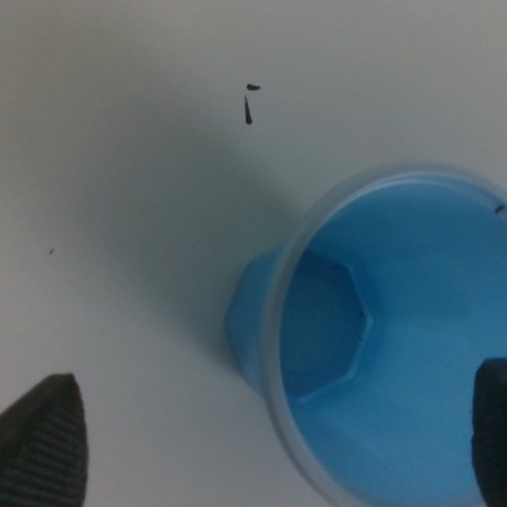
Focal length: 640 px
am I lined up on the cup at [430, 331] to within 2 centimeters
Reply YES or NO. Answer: NO.
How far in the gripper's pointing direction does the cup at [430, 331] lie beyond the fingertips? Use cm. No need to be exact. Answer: 6 centimeters.
